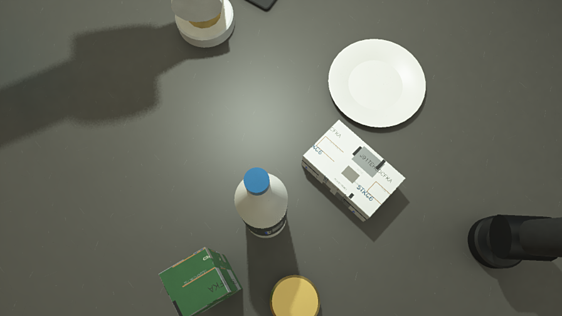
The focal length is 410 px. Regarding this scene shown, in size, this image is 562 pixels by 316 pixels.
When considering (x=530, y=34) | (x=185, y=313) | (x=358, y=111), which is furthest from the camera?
(x=530, y=34)

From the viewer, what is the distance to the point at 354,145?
74.0 centimetres

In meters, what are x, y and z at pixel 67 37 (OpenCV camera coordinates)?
(-0.450, -0.255, 0.871)

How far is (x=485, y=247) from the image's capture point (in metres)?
0.714

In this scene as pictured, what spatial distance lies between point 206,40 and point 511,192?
2.165 feet

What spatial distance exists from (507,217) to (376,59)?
15.51 inches

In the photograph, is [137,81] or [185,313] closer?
[185,313]

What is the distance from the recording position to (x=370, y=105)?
823 mm

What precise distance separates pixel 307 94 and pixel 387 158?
0.669 feet

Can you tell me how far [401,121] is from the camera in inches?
31.47

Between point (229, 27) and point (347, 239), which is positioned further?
point (229, 27)

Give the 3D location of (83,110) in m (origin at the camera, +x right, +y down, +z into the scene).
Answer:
(-0.394, -0.094, 0.824)

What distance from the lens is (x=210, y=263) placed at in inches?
21.40

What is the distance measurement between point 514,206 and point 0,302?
3.089ft

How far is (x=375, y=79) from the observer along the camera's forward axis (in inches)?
33.01

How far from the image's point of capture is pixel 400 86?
83.4 centimetres

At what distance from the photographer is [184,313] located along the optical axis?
0.526 meters

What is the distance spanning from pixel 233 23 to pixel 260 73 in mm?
124

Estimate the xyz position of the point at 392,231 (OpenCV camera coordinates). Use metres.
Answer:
(0.204, 0.135, 0.757)

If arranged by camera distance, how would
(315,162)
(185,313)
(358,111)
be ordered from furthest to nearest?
(358,111) → (315,162) → (185,313)

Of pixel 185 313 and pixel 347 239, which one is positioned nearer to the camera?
pixel 185 313

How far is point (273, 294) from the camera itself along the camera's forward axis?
0.693m

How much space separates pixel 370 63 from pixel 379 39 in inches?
2.02
